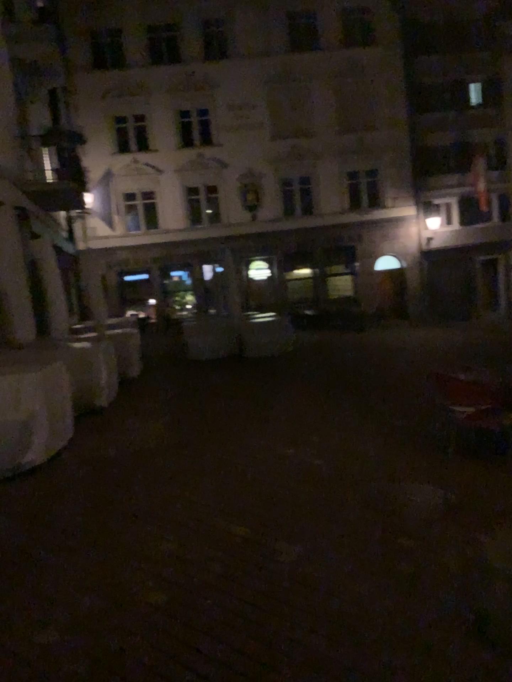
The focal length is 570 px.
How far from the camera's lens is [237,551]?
3.51 metres

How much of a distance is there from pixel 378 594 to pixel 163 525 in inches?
62.6

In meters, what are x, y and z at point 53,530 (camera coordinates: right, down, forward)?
(-1.37, 1.34, 3.89)

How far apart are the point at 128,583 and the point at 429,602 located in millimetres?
1601

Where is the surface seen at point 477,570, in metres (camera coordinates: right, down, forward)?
(1.19, 1.27, 3.06)

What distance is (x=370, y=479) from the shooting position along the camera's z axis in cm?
469

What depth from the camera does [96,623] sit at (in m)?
2.78

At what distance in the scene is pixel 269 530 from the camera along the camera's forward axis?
380 centimetres

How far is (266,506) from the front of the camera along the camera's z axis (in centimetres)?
421

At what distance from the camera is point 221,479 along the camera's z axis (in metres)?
4.79

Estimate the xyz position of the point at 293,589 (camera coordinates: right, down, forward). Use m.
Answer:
(0.21, 1.37, 3.06)

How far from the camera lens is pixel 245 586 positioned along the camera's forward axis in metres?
3.10

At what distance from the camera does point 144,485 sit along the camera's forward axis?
4703 millimetres

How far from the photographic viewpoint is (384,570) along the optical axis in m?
3.22
